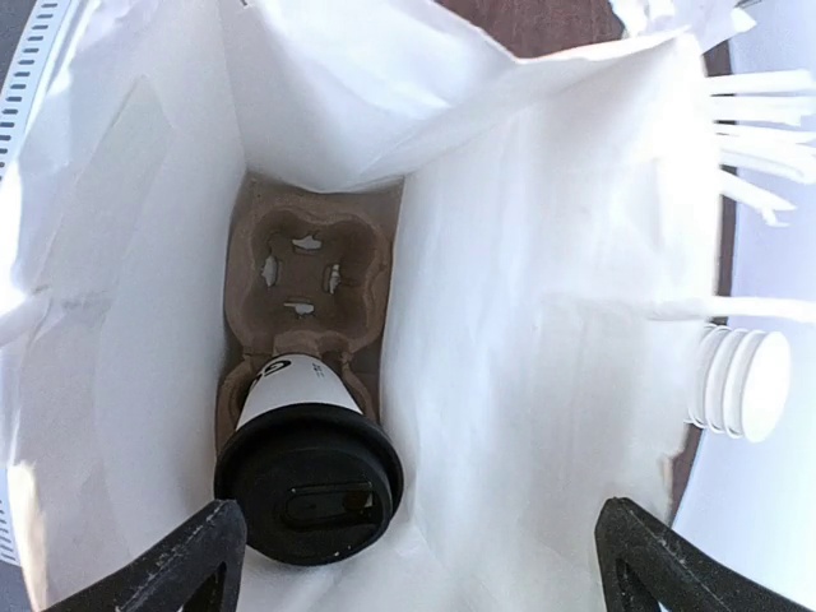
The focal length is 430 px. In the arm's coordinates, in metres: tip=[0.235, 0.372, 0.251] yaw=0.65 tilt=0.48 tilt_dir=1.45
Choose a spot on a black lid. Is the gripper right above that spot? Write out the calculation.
Black lid: at (310, 471)
Spot straight below the gripper: (346, 418)
Offset right in the image ≈ -0.017 m
Offset up in the image ≈ -0.019 m
Image right, in the arm's axes = (cos(yaw), sin(yaw)) = (cos(0.65), sin(0.65)) = (0.796, 0.605)
Image up, in the arm's axes = (-sin(yaw), cos(yaw)) = (-0.605, 0.796)
Move = offset right * image right + offset up * image up = -0.017 * (0.796, 0.605) + (-0.019) * (-0.605, 0.796) = (-0.002, -0.025) m
Goal = tip + move = (0.235, 0.372) + (-0.002, -0.025) = (0.233, 0.347) m
Length of the move = sqrt((-0.002)^2 + (-0.025)^2) = 0.025 m
Lined up (within 0.02 m)? 0.025 >= 0.02, so no
